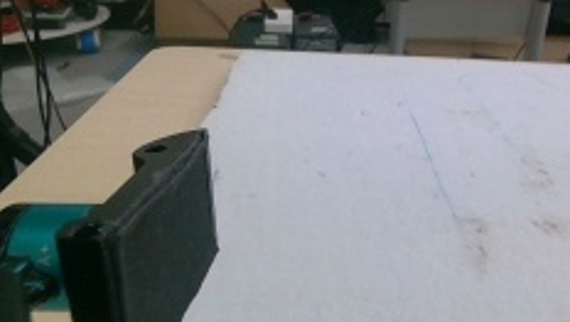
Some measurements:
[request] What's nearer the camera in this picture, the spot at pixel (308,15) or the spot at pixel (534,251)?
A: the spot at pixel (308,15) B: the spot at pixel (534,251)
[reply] B
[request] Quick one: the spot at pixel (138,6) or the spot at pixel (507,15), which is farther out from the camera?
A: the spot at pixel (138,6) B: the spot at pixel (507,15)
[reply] A
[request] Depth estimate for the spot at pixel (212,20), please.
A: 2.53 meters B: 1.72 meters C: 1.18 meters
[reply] A
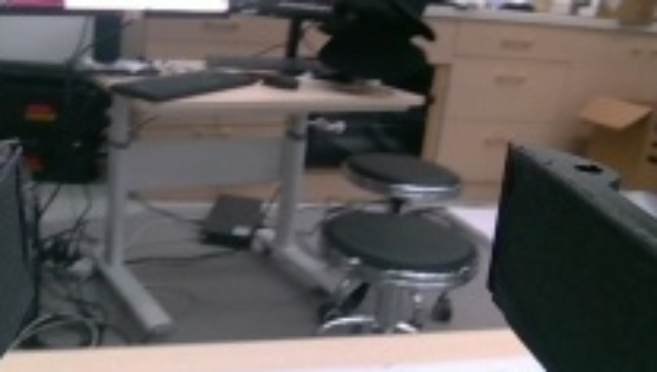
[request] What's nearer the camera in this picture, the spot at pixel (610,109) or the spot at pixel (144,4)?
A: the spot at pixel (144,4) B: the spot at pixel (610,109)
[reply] A
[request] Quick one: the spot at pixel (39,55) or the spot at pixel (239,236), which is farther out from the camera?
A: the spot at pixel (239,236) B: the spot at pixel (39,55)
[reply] B
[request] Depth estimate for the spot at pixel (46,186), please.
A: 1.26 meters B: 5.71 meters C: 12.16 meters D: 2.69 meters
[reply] D
